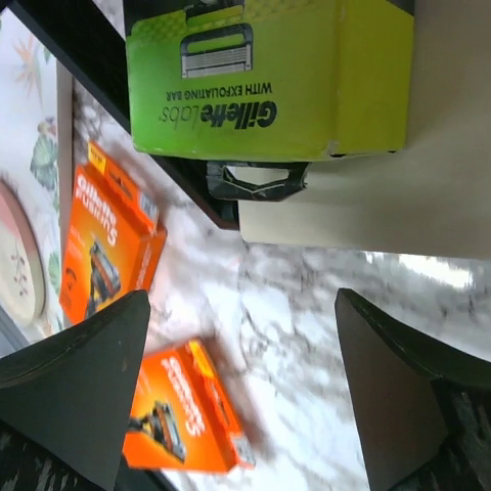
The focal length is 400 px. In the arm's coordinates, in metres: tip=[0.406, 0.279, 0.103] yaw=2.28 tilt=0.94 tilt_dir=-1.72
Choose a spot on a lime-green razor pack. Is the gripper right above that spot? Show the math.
Lime-green razor pack: at (270, 82)
Where the gripper would land: (351, 259)
Offset right in the image ~ 0.021 m, after correcting for the viewing angle (in raw pixels, the point is left of the landing spot)
Offset up in the image ~ 0.073 m
Image right, in the arm's axes = (cos(yaw), sin(yaw)) = (cos(2.28), sin(2.28)) = (-0.651, 0.759)
Image up, in the arm's axes = (-sin(yaw), cos(yaw)) = (-0.759, -0.651)
Move = offset right * image right + offset up * image up = 0.021 * (-0.651, 0.759) + 0.073 * (-0.759, -0.651) = (-0.069, -0.032) m
Target = tip + move = (0.406, 0.279) + (-0.069, -0.032) = (0.337, 0.247) m
Length of the move = sqrt((-0.069)**2 + (-0.032)**2) = 0.076 m
Lined up (within 0.02 m)? 0.076 >= 0.02, so no
